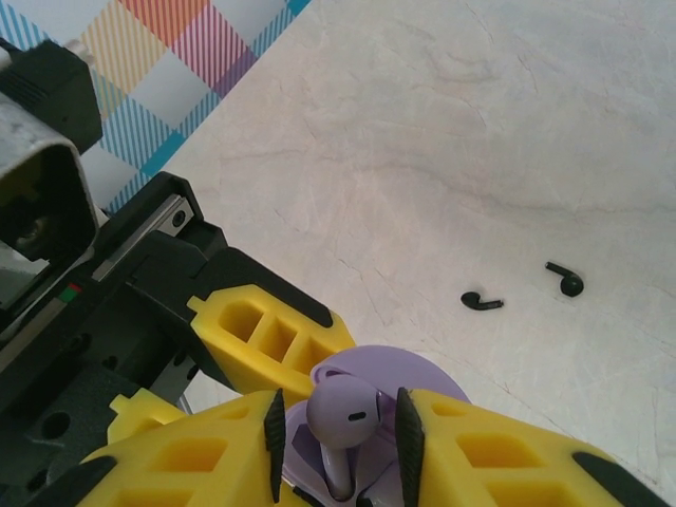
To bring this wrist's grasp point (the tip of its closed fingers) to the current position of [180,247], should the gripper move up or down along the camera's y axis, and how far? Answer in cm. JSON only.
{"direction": "up", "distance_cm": 3.7}

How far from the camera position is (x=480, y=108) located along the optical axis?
40.6 centimetres

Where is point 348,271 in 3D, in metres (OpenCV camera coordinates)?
(0.015, 0.017, 0.411)

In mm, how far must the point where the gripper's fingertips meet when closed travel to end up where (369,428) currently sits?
8

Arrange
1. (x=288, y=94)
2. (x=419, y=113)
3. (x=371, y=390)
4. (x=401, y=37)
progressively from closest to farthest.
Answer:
(x=371, y=390) → (x=419, y=113) → (x=401, y=37) → (x=288, y=94)

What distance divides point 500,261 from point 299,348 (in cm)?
27.9

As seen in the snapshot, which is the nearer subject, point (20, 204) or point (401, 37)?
point (20, 204)

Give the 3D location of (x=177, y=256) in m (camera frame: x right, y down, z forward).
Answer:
(-0.043, 0.000, 0.115)

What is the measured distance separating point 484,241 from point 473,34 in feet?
0.783

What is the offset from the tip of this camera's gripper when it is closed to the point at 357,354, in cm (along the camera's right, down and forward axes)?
(0.4, -1.1, 0.8)

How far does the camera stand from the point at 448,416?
7.5 cm

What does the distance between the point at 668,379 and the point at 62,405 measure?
0.338 m

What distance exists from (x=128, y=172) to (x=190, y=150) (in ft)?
0.447

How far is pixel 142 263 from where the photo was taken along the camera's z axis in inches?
4.41

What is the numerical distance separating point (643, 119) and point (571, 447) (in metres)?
0.372

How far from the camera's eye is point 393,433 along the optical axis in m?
0.096

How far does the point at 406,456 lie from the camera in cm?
8.3

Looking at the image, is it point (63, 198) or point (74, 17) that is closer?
point (63, 198)

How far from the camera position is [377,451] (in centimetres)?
9.8

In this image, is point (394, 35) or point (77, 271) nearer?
point (77, 271)

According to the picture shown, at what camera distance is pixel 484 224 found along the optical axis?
36.5 centimetres

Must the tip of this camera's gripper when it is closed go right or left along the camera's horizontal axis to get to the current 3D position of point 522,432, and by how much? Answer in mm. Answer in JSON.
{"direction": "right", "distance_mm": 30}

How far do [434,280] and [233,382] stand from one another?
0.881 ft

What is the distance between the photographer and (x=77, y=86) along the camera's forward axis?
74 mm

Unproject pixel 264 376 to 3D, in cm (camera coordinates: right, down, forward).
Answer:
(-1.8, 3.2, 10.8)

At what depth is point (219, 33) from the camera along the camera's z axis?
1.989 feet

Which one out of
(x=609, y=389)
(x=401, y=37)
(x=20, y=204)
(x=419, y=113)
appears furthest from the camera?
(x=401, y=37)
